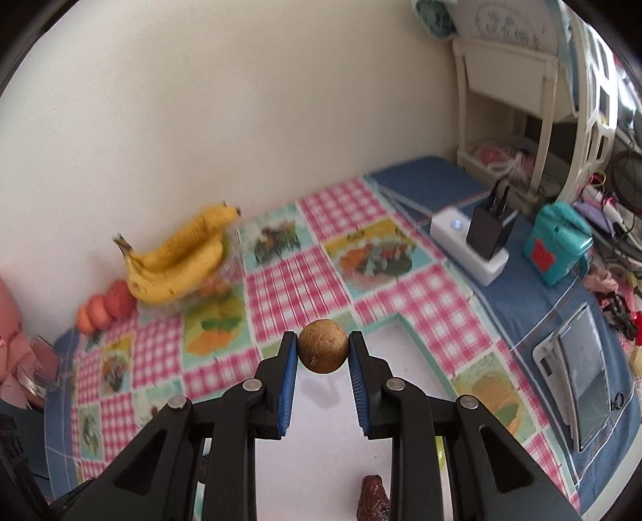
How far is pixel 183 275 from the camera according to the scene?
0.297 m

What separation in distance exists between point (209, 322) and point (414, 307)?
0.265 m

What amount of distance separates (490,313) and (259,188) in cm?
39.6

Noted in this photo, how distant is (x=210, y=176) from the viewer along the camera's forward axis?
357mm

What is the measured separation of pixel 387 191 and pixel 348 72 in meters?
0.221

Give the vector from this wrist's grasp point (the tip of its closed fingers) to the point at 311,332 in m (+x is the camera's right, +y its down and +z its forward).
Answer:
(-0.005, -0.011, -0.020)

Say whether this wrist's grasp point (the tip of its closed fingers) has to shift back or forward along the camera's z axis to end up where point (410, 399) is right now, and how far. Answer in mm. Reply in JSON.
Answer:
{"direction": "back", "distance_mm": 62}

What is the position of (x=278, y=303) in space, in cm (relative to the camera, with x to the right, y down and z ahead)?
(-5.1, 3.5, 30.2)

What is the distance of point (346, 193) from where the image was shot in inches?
16.11

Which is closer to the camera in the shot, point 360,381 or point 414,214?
point 360,381

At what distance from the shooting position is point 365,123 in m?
0.374

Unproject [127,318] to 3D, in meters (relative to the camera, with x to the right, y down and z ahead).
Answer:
(-0.383, 0.085, 0.375)

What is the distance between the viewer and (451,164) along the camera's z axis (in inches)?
16.25

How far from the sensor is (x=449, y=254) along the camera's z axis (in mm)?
292

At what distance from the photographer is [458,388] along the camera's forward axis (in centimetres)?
19.7

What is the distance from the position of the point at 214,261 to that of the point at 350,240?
19.4cm

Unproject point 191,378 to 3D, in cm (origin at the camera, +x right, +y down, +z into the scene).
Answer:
(-16.5, 13.3, 26.7)

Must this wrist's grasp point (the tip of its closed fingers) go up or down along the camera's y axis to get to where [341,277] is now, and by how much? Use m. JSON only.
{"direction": "up", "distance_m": 0.034}

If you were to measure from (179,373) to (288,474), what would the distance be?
193 millimetres

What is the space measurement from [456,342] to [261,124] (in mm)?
403

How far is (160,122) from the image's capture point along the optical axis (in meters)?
0.264

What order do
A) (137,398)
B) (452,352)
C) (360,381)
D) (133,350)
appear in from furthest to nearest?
(133,350) → (137,398) → (452,352) → (360,381)

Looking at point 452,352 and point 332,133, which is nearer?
point 452,352

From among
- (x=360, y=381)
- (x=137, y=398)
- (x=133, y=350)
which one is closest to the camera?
(x=360, y=381)

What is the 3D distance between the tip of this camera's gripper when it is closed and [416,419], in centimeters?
7.6

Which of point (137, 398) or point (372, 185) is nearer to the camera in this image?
point (137, 398)

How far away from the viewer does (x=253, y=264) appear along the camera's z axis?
0.369 metres
